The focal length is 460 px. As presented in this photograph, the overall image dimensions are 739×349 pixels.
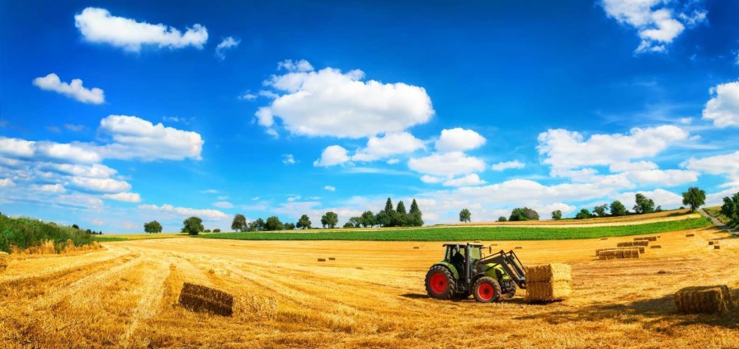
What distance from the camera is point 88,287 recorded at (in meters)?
14.1

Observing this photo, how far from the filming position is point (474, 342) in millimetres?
8883

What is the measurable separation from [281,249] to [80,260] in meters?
31.7

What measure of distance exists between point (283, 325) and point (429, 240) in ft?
180

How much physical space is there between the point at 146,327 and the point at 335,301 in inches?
227

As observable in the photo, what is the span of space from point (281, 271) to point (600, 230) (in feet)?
196

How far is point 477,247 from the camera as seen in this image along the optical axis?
1661 centimetres

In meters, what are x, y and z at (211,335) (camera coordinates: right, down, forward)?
(-3.26, 3.32, 9.43)

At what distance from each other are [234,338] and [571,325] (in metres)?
7.33

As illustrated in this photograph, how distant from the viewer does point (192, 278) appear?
60.8 feet

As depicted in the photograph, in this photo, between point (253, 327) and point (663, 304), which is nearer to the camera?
point (253, 327)

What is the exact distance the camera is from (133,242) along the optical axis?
67.5 metres

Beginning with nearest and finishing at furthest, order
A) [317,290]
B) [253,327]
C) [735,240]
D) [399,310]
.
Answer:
[253,327] < [399,310] < [317,290] < [735,240]

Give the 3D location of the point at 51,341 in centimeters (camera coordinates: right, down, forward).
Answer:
(-587, 309, 845)

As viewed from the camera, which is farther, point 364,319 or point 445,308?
point 445,308

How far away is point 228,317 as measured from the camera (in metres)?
11.0

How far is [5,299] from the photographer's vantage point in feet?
38.9

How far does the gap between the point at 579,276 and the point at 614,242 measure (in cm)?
2916

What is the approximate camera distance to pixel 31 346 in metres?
8.15

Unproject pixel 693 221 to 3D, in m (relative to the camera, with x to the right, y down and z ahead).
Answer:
(51.63, 7.50, 72.94)

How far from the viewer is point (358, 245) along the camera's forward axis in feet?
193

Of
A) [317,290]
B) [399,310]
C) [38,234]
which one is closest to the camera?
[399,310]
